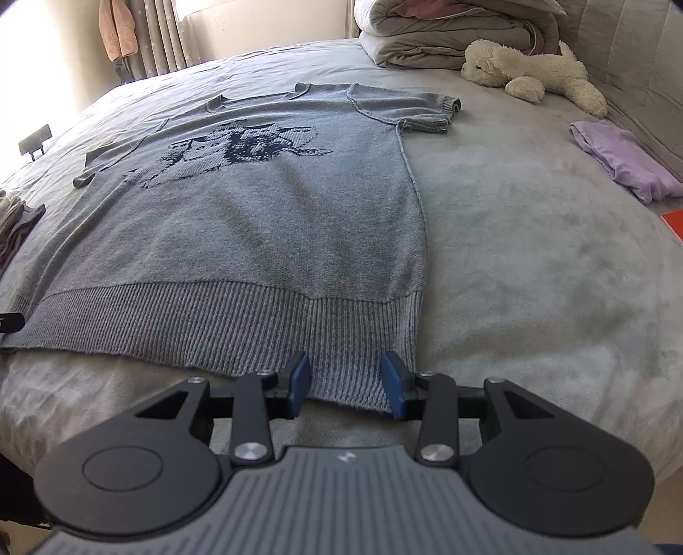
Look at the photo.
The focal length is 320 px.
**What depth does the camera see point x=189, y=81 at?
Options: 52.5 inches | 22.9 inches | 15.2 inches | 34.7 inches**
34.7 inches

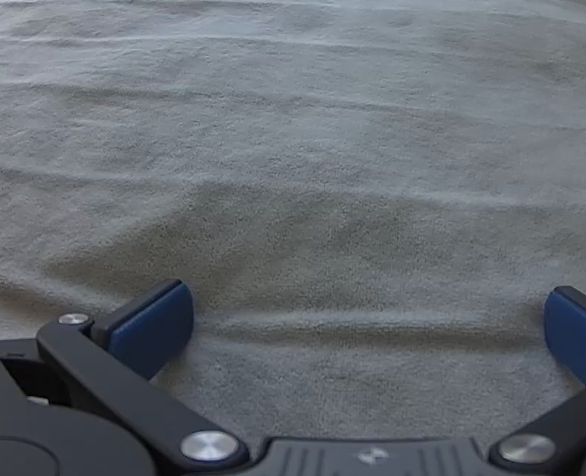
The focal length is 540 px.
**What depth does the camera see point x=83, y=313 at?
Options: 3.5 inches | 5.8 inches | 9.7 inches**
5.8 inches

